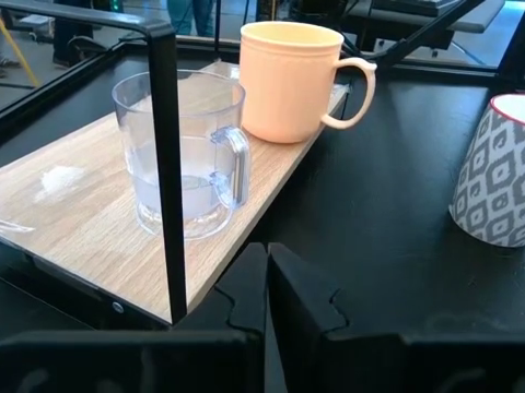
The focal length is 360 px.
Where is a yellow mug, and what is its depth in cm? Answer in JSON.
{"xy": [291, 50], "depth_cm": 26.4}
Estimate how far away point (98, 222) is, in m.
0.227
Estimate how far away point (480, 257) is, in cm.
28.2
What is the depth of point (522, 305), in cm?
24.5
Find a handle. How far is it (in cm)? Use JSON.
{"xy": [354, 61], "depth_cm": 27.9}
